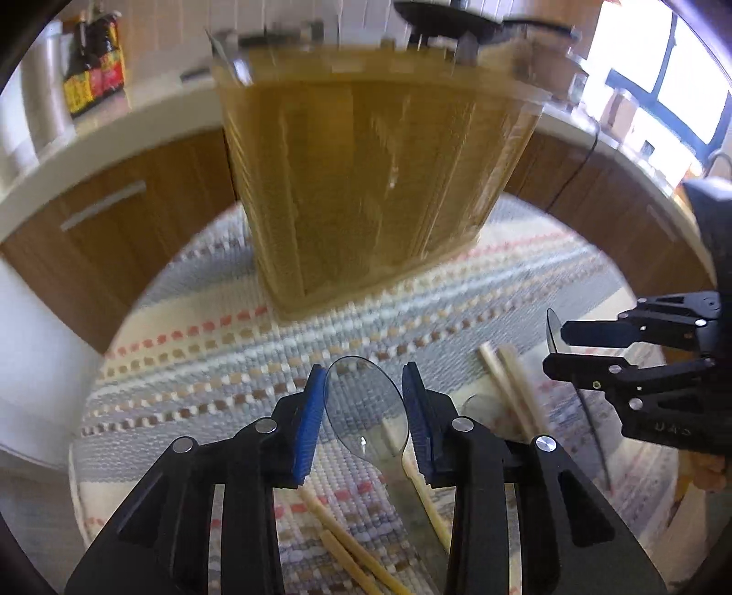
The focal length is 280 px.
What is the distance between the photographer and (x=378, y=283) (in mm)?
193

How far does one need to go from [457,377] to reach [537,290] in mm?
121

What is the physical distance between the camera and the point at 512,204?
0.28 meters

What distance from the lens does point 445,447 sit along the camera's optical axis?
7.1 cm

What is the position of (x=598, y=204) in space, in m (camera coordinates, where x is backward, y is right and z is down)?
(-0.689, 0.815, -0.350)

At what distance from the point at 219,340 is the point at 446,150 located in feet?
0.56

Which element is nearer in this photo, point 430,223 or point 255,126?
point 255,126

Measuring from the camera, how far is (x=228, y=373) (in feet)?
0.51

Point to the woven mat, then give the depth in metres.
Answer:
(229,348), 0.163 metres

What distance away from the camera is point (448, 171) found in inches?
5.13

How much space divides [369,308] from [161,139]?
270 millimetres

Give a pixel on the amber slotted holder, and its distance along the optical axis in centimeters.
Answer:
(366, 183), 11.4 centimeters

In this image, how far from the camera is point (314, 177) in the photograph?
101 mm

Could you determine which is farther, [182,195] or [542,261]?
[182,195]

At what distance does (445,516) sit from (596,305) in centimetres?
25.0

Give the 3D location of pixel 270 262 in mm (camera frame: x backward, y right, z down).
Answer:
(-136, -48, -21)

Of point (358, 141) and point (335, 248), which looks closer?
point (358, 141)

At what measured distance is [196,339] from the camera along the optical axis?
16.2cm

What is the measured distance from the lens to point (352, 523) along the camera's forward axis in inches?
4.62

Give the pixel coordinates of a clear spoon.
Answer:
[366, 412]
